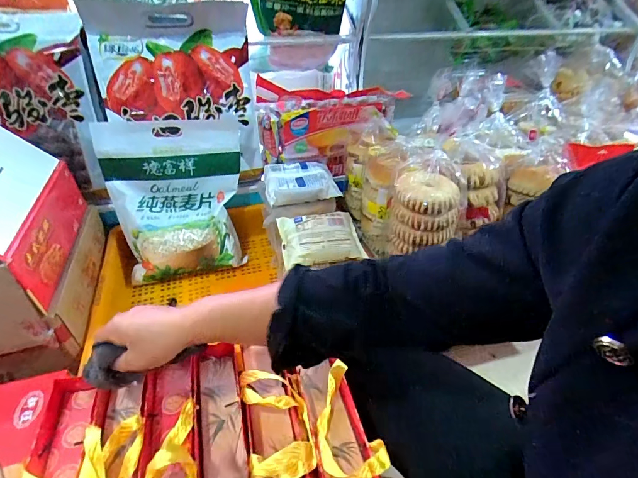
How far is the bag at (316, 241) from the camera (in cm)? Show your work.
Opposite edges: (281, 245), (358, 235)
Actual span ~ 15.9 cm
Span in pixels = sqrt((358 - 281)**2 + (245 - 235)**2) = 78 px
Focal length ~ 360 px
Distance from the camera = focal length * actual span / span in pixels = 360 * 15.9 / 78 = 73.4 cm
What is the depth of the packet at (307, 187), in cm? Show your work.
Opposite edges: (263, 195), (337, 186)
Actual span ~ 16.8 cm
Span in pixels = sqrt((337 - 263)**2 + (195 - 186)**2) = 75 px
Distance from the camera = focal length * actual span / span in pixels = 360 * 16.8 / 75 = 80.6 cm
